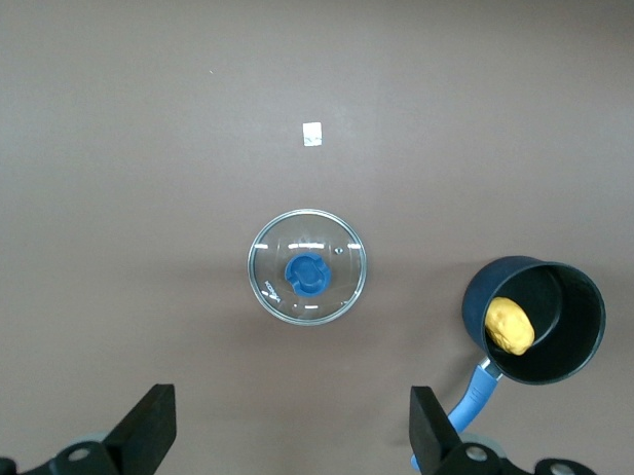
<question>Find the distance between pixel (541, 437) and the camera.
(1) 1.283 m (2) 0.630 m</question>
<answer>2</answer>
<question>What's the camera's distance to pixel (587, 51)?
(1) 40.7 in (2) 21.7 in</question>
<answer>2</answer>
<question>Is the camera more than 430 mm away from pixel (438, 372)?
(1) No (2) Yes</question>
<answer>2</answer>
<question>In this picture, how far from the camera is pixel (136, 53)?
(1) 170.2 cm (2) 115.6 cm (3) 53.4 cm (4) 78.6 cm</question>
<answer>3</answer>
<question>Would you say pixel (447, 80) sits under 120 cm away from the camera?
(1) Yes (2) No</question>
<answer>1</answer>
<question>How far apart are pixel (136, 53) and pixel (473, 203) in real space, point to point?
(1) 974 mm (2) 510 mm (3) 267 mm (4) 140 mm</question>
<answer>2</answer>
